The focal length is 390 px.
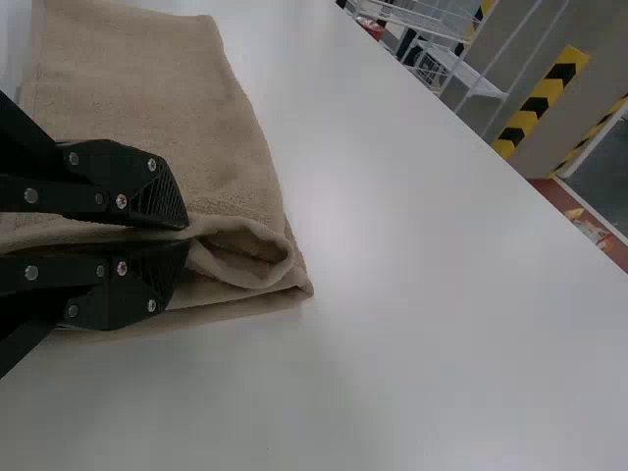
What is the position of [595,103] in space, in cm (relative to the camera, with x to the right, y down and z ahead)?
(161.6, -76.0, 223.5)

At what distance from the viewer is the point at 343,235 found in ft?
1.01

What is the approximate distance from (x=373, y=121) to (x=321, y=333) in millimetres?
314

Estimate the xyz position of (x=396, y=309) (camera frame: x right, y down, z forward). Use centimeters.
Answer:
(5.5, 5.4, 27.2)

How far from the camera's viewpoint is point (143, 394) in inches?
7.09

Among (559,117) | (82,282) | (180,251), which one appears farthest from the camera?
(559,117)

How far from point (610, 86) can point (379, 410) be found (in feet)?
8.86

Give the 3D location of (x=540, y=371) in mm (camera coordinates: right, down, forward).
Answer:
(160, 100, 276)

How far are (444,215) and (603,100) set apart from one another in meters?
2.55

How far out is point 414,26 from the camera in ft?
5.52

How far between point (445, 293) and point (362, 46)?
520mm

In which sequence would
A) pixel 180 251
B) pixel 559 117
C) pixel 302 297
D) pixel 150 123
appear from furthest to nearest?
pixel 559 117 → pixel 150 123 → pixel 302 297 → pixel 180 251

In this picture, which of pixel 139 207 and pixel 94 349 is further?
pixel 94 349

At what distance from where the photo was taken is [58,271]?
110 millimetres

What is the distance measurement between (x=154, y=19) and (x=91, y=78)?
0.15m

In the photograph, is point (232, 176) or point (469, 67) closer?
point (232, 176)

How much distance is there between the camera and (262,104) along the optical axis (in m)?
0.41

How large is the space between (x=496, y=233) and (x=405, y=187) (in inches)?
3.98

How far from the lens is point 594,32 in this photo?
1801 mm

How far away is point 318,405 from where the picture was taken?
0.20 m

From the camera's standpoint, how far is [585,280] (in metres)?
0.38

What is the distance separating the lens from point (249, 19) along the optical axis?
576 millimetres

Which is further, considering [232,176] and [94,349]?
[232,176]
